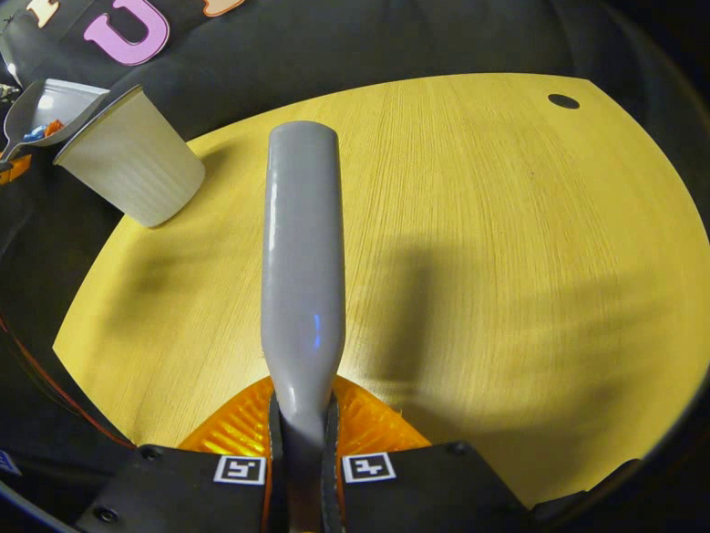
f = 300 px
The depth of the grey broom at (303, 258) is 9.8 centimetres.
The depth at the yellow desktop at (493, 286) is 19.4 centimetres.
The depth of the spot at (173, 454) is 5.2 centimetres.
